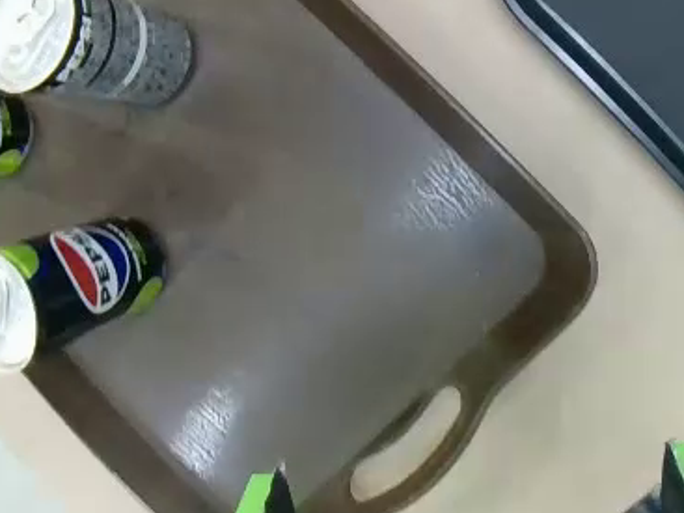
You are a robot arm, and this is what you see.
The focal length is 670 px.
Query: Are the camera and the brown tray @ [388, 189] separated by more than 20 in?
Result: No
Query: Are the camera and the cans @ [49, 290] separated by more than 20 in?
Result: No
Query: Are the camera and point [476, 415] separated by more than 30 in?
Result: No
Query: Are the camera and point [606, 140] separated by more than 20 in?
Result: No
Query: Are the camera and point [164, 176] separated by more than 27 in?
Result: No
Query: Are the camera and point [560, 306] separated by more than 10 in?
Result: Yes
